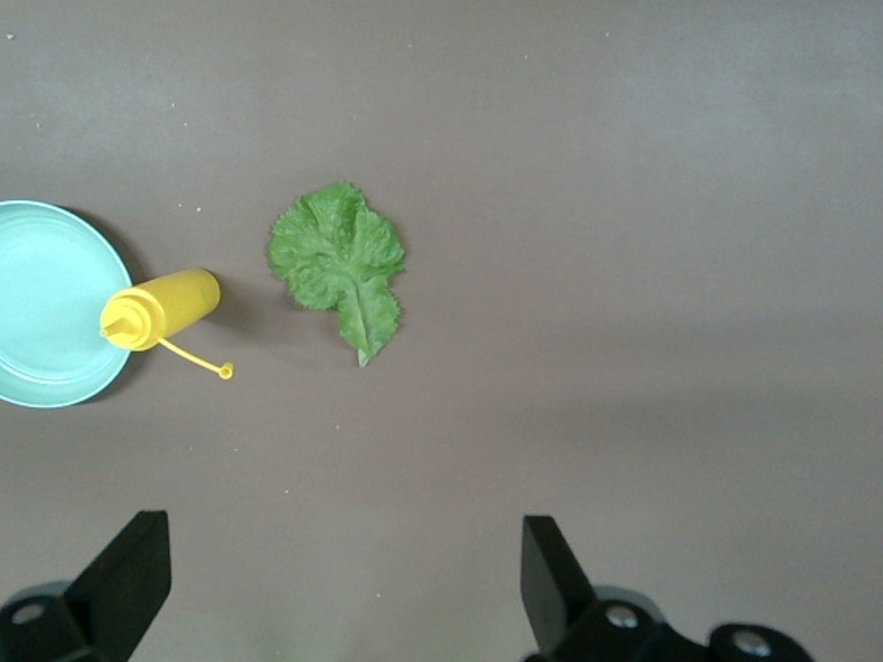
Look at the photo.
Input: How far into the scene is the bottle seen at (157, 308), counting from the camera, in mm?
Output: 441
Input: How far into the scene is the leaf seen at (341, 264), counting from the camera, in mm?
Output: 557
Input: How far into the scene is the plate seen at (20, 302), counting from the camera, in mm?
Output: 579
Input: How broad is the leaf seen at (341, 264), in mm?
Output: 146
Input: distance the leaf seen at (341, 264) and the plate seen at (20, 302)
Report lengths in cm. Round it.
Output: 32
